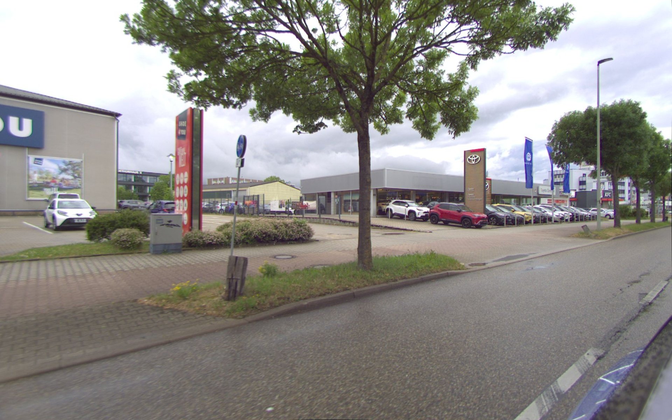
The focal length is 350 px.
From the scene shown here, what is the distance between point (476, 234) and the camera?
18.0m

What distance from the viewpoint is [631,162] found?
2813 centimetres

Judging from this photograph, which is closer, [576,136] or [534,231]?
[534,231]

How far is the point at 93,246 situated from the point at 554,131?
93.6ft

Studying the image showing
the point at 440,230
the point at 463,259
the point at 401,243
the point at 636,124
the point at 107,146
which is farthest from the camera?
the point at 107,146

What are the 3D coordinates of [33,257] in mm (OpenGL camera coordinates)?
(-7164, -1195, -8341)

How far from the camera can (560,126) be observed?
24584mm

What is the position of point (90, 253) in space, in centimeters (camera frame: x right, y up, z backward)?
(-633, -121, -914)

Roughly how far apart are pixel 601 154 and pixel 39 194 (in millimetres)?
45605

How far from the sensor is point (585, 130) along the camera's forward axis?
76.2 feet

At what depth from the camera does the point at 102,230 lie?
10.9m

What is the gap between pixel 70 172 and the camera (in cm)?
3331

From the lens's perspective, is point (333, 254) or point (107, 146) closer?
point (333, 254)

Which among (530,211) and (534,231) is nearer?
(534,231)

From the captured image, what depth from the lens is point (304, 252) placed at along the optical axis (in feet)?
35.0

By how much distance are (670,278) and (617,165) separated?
20.8 m

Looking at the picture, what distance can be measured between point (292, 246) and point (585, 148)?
22.5 m

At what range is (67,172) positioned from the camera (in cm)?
3312

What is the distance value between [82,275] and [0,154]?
3334 centimetres

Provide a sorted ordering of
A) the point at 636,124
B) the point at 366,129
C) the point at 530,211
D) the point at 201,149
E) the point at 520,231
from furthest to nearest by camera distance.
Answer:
the point at 530,211, the point at 636,124, the point at 520,231, the point at 201,149, the point at 366,129

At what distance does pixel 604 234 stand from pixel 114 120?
42413mm

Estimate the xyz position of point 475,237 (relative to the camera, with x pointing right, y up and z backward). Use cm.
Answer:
(685, -144, -1658)

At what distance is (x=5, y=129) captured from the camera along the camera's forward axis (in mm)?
29837
